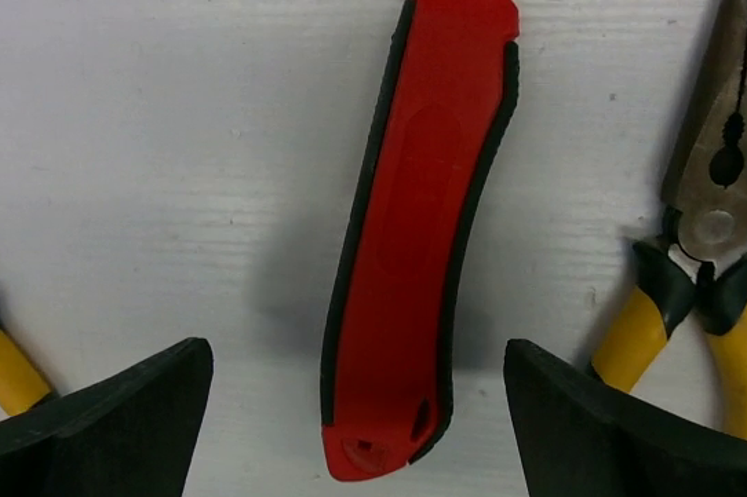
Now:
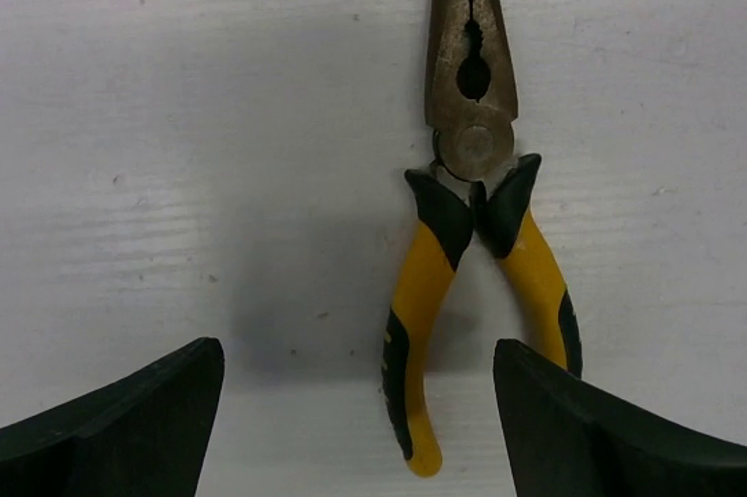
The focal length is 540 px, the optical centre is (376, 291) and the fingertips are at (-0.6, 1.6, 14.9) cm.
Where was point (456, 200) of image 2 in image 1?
[684, 276]
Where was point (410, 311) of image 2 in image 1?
[611, 370]
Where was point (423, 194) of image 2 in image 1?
[649, 266]
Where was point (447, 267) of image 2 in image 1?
[662, 336]
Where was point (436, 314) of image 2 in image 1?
[639, 377]
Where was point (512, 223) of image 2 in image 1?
[734, 305]
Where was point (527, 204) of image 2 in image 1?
out of view
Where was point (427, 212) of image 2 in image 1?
[650, 283]
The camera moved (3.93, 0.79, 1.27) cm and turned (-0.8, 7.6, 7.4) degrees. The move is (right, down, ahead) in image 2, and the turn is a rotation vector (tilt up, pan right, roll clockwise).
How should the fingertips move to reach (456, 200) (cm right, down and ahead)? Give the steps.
Same point in image 1: (684, 276)
Lens distortion: small
Without the rotation = (684, 276) rotated by (0.8, -7.6, -7.4) degrees = (591, 237)
Disparity in x = 591 - 456 = 135 px
Pixels from centre = 591 - 376 = 215 px
Depth = (focal length * move right - pixels from centre * move ahead) / disparity = (540 * 3.93 - 215 * 1.27) / 135 = (2122.2 - 273.05) / 135 = 1849.15 / 135 = 13.7 cm
Right of the camera = (x - centre x) * depth / focal length = (456 - 376) * 13.7 / 540 = 2.0 cm
Down from the camera = (y - centre y) * depth / focal length = (200 - 291) * 13.7 / 540 = -2.3 cm
From the fingertips = (right, down, depth) - fingertips = (2.0, -2.3, 13.7) - (-0.6, 1.6, 14.9) = (2.6, -3.9, -1.2) cm
Would closing now pinch that exact spot? no
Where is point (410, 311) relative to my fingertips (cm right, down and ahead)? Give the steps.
Same point in image 1: (611, 370)
Lens distortion: small
Without the rotation = (611, 370) rotated by (0.8, -7.6, -7.4) degrees = (537, 334)
Disparity in x = 537 - 410 = 127 px
Pixels from centre = 537 - 376 = 161 px
Depth = (focal length * move right - pixels from centre * move ahead) / disparity = (540 * 3.93 - 161 * 1.27) / 127 = (2122.2 - 204.47) / 127 = 1917.73 / 127 = 15.1 cm
Right of the camera = (x - centre x) * depth / focal length = (410 - 376) * 15.1 / 540 = 1.0 cm
Down from the camera = (y - centre y) * depth / focal length = (311 - 291) * 15.1 / 540 = 0.6 cm
From the fingertips = (right, down, depth) - fingertips = (1.0, 0.6, 15.1) - (-0.6, 1.6, 14.9) = (1.6, -1.0, 0.2) cm
Would closing now pinch that exact spot? maybe
